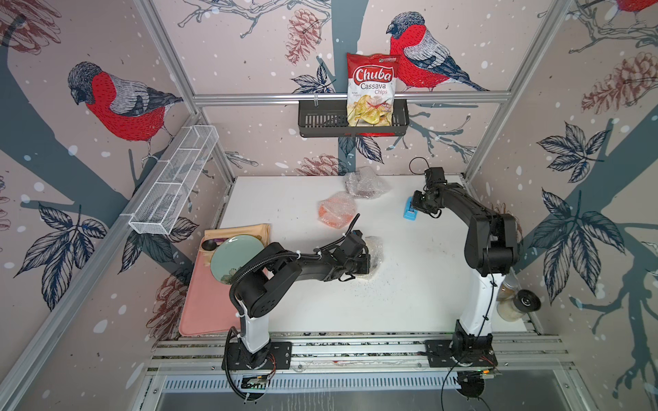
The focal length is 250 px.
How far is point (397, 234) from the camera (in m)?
1.057
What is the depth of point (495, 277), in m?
0.582
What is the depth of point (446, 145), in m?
1.148
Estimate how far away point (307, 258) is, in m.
0.595
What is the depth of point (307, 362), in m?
0.738
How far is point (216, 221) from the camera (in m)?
1.132
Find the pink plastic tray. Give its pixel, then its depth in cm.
(200, 317), 81.5 cm
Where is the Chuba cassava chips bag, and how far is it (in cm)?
(370, 100), 87.3 cm
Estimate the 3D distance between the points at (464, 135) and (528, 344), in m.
0.795
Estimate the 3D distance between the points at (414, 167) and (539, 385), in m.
0.738
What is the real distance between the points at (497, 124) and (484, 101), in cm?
13.6
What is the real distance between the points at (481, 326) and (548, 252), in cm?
40.2
